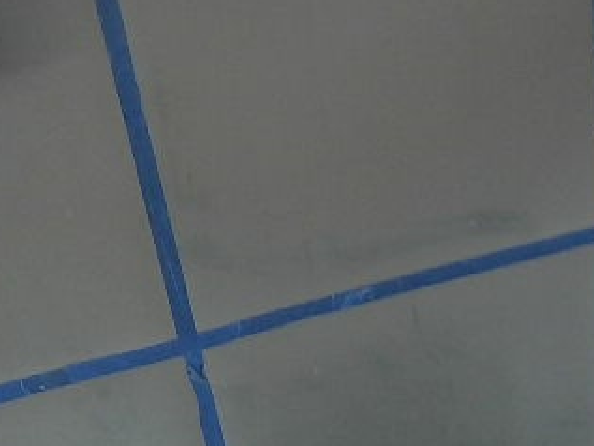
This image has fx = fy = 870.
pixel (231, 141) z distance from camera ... 0.417 metres
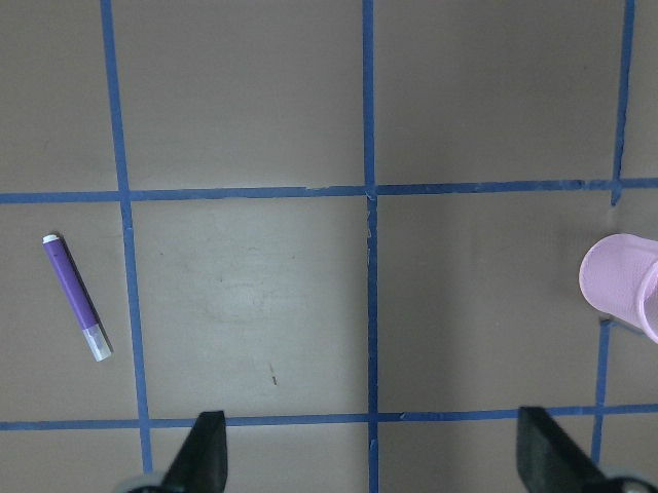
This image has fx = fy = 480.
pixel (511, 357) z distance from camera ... 0.496 metres
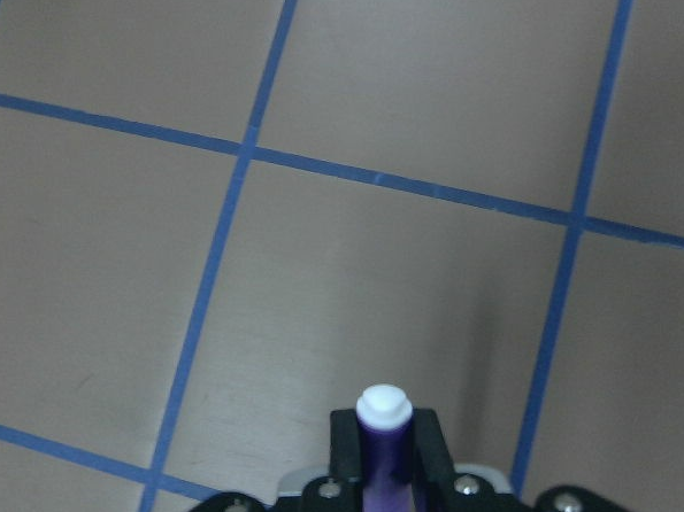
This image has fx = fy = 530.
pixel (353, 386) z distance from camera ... 0.369 metres
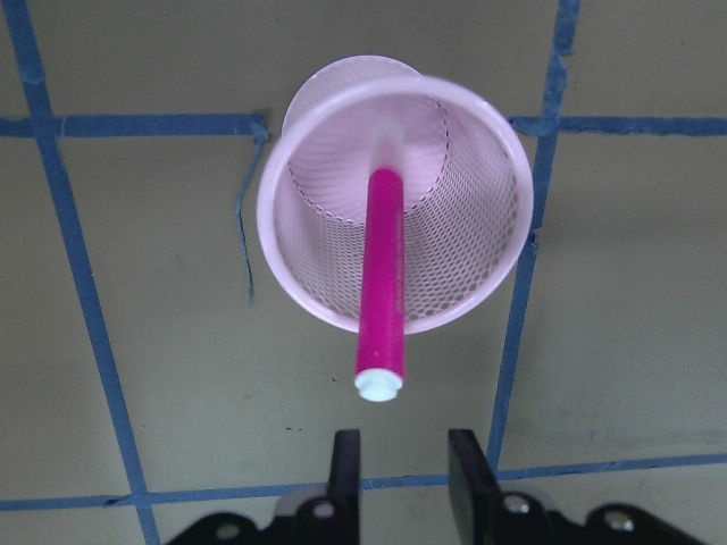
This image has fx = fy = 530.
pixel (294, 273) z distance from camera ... 0.183 metres
